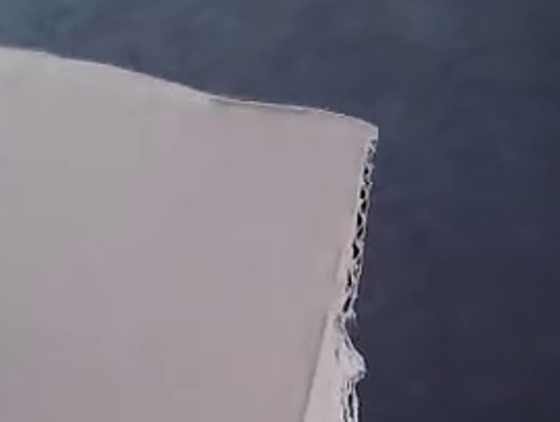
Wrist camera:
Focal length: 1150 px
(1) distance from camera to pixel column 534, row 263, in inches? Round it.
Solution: About 13 in.
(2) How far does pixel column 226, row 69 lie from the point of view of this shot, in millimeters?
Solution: The camera is 385 mm from pixel column 226, row 69.
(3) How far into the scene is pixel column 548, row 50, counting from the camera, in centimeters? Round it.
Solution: That's 36 cm.
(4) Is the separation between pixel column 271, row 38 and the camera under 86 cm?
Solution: Yes.
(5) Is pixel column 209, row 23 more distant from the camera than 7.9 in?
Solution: Yes.
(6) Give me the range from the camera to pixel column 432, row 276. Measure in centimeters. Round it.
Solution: I'd estimate 32 cm.
